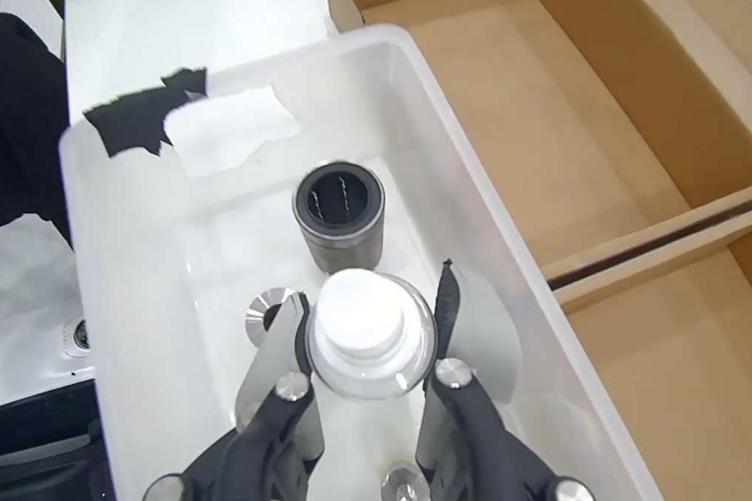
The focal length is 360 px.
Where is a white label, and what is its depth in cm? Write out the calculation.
Location: (230, 126)
Edge pixels: (177, 153), (280, 101)
Span in pixels = √((280 − 177)² + (153 − 101)²) = 115 px
Actual span ≈ 7.4 cm
Depth = focal length × actual span / span in pixels = 360 × 7.4 / 115 = 23.2 cm
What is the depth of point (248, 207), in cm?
27.4
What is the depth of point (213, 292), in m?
0.256
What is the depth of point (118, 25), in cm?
33.2
